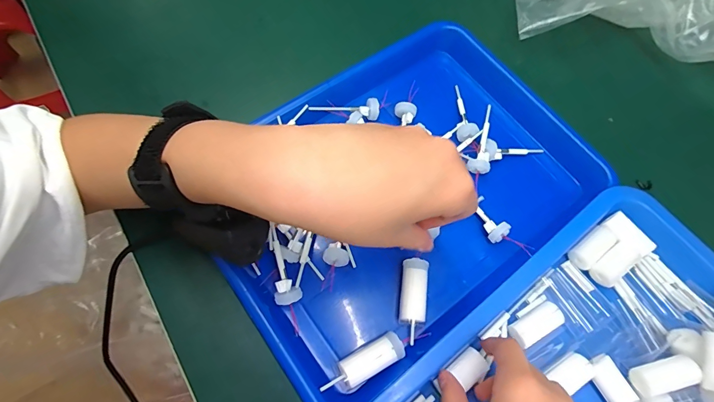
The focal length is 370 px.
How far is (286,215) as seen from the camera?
0.566ft

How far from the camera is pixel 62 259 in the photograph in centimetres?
26.9

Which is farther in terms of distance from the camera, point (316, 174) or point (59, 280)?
point (59, 280)

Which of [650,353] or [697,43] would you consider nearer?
[650,353]

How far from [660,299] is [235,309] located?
364 millimetres

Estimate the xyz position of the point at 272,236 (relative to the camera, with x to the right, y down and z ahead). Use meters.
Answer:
(-0.065, 0.028, 0.287)

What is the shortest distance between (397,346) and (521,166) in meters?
0.212

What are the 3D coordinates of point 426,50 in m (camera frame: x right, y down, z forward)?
(0.074, -0.161, 0.394)

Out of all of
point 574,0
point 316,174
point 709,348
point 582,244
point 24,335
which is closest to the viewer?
point 316,174

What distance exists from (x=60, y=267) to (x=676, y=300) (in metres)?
0.497

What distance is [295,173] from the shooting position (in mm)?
167

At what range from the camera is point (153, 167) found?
8.04 inches

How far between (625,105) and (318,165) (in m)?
0.422

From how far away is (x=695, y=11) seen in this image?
39.9cm

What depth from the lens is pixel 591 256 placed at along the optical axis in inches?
12.58

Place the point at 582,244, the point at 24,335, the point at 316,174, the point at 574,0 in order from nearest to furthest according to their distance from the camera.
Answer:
the point at 316,174 → the point at 582,244 → the point at 574,0 → the point at 24,335

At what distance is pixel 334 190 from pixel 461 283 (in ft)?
0.638

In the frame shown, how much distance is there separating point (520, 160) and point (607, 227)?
0.311ft

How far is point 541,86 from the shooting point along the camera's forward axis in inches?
16.71

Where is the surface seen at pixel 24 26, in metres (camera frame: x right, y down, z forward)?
(-0.792, -0.416, 0.881)

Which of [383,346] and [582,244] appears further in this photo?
[582,244]

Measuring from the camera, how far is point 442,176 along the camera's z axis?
18.8 cm

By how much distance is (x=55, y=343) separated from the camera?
555 millimetres
